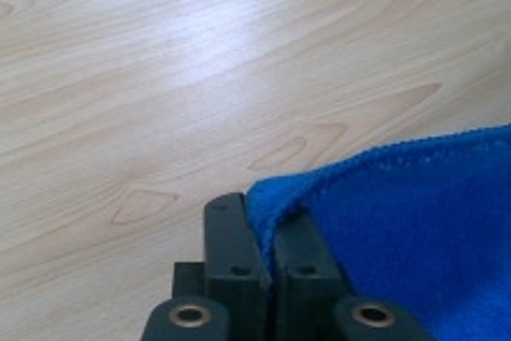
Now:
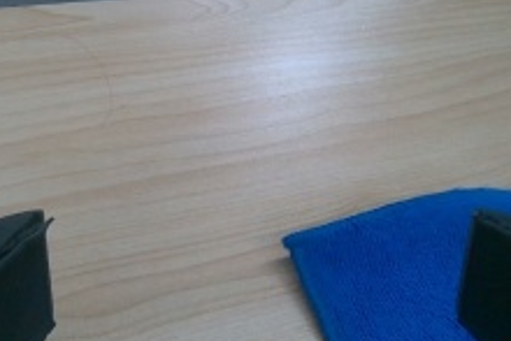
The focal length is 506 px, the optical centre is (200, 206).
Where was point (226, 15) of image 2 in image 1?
[9, 16]
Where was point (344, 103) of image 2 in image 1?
[123, 84]
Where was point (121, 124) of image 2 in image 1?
out of view
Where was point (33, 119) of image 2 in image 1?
out of view
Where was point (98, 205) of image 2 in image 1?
out of view
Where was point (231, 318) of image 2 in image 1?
out of view
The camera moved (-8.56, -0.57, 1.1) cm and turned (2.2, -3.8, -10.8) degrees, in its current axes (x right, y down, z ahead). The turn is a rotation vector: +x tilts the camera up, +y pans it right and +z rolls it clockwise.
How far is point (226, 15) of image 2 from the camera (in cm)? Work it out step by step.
In image 1: (9, 16)
Lens distortion: small
With the camera's turn undone = (9, 16) rotated by (-2.2, 3.8, 10.8) degrees = (84, 13)
Shift in x = 84 − 226 = -142 px
Pixels from centre = 84 − 200 = -116 px
Depth = (focal length × move right − pixels from centre × move ahead) / shift = (506 × (-8.56) − (-116) × 1.1) / (-142) = (-4331.36 − (-127.6)) / (-142) = -4203.76 / (-142) = 29.6 cm
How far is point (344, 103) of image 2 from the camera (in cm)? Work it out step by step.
In image 1: (123, 84)
Lens distortion: small
With the camera's turn undone = (123, 84) rotated by (-2.2, 3.8, 10.8) degrees = (179, 96)
Shift in x = 179 − 344 = -165 px
Pixels from centre = 179 − 200 = -21 px
Depth = (focal length × move right − pixels from centre × move ahead) / shift = (506 × (-8.56) − (-21) × 1.1) / (-165) = (-4331.36 − (-23.1)) / (-165) = -4308.26 / (-165) = 26.1 cm
